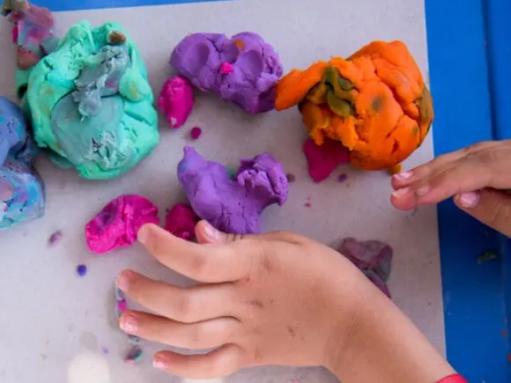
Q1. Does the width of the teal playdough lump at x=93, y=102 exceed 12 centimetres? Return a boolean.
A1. False

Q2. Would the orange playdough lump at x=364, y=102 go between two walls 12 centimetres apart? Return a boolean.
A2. True

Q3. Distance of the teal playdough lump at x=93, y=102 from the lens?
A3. I'd say 48.9 centimetres.

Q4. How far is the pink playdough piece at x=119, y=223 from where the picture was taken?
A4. Somewhere near 51.8 centimetres.

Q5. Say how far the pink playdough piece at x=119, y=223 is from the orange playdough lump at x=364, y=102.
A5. I get 13.0 centimetres.

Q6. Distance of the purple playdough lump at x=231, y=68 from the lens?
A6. Around 50.9 centimetres.

